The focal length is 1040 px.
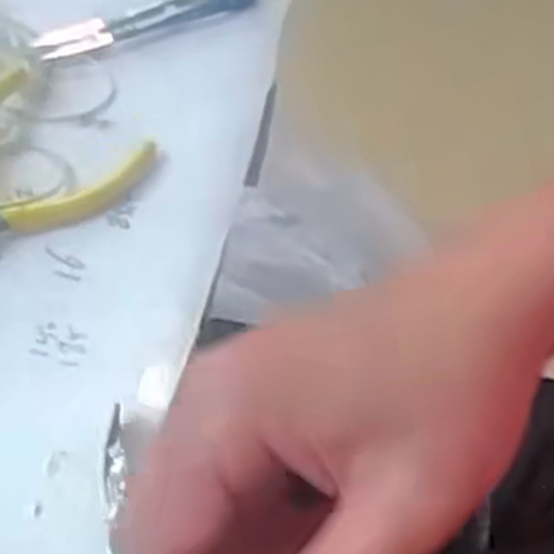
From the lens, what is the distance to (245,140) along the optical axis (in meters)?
0.443

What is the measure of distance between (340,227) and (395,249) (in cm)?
5.2

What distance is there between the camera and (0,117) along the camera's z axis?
438mm

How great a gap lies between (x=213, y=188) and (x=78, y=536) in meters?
0.163

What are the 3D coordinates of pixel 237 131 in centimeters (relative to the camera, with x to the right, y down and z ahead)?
(-1.7, -6.0, 44.4)

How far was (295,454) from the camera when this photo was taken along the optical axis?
0.240 m

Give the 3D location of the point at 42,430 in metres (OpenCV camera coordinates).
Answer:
(-0.080, 0.052, 0.345)

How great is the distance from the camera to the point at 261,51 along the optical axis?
47.2 centimetres

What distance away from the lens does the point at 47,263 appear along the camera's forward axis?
39.3 cm

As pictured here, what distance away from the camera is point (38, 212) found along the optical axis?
40.0 centimetres

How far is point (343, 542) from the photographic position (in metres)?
0.237

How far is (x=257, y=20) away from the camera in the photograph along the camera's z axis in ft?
1.571

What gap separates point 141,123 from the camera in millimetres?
442

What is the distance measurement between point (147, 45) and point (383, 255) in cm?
47.5

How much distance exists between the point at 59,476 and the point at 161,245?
107mm

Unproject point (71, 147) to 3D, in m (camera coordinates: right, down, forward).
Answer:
(-0.086, -0.054, 0.436)
